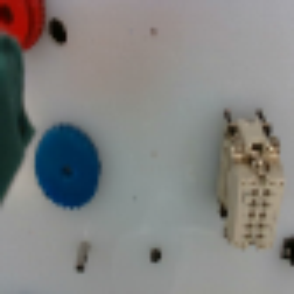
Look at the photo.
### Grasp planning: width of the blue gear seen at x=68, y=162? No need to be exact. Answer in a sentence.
That'd be about 80 millimeters.

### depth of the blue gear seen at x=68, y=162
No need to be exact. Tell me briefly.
Approximately 290 millimeters.

